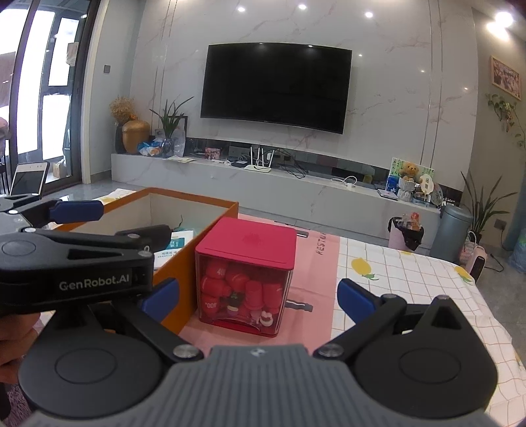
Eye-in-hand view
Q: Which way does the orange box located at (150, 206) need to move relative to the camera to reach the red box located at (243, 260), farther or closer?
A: Closer
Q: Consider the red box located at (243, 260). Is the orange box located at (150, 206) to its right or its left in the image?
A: Left
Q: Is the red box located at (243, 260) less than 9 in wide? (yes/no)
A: Yes
